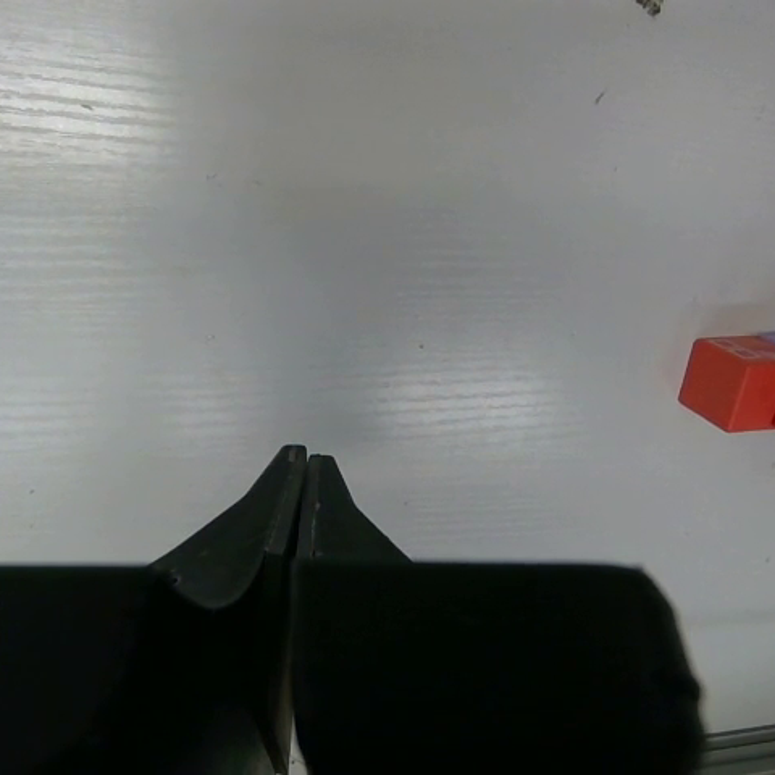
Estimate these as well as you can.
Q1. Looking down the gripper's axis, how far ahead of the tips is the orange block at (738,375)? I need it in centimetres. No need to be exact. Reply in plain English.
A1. Counting only the direction the gripper points, the orange block at (738,375) is ahead of the jaw tips by 8 cm.

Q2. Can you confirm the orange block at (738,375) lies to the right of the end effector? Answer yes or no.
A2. Yes.

